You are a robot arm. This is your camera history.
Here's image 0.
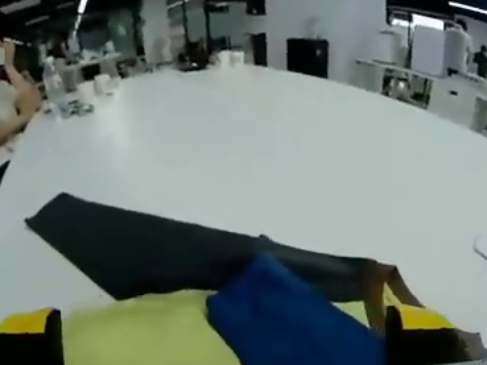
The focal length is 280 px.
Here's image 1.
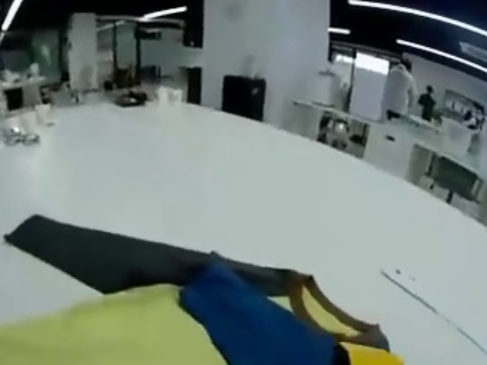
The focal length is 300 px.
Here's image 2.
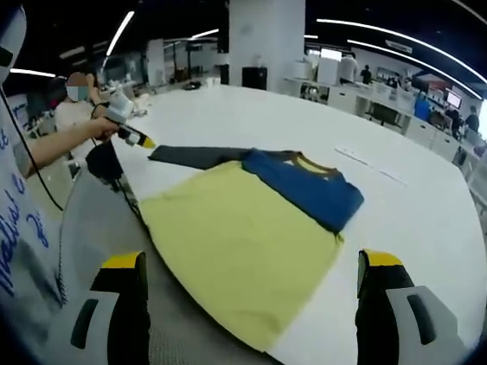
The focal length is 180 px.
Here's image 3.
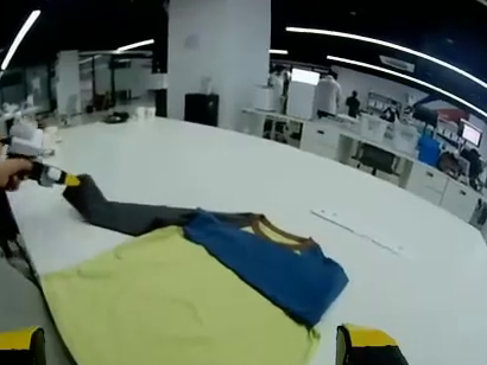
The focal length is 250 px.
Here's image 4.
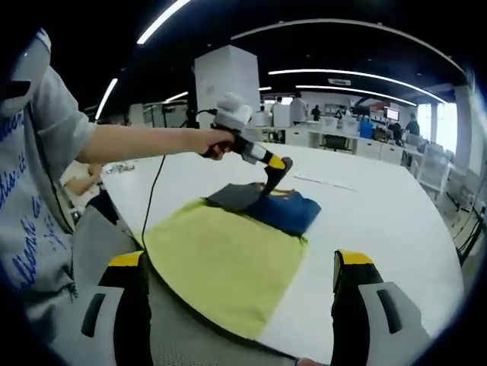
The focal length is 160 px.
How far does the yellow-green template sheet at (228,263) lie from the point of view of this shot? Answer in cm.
Roughly 28.2 centimeters.
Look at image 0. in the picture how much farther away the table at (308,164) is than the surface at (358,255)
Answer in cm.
Roughly 17.5 centimeters.
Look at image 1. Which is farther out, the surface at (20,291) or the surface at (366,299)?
The surface at (366,299).
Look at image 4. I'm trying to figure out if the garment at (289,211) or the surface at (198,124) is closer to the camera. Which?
The garment at (289,211).
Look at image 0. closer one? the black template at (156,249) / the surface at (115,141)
The black template at (156,249).
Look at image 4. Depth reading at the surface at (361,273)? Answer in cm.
Roughly 6.3 centimeters.
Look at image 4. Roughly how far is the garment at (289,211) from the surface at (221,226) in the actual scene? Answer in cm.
Roughly 18.2 centimeters.
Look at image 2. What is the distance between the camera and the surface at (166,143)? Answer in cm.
Roughly 61.0 centimeters.
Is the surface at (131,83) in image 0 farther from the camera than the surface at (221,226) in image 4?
Yes.
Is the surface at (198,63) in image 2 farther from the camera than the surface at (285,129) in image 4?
Yes.
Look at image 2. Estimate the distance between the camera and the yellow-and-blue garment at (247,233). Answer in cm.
Roughly 31.6 centimeters.
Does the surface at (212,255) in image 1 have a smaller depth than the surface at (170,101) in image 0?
Yes.
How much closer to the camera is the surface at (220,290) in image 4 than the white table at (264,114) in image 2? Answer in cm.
62.2 centimeters.
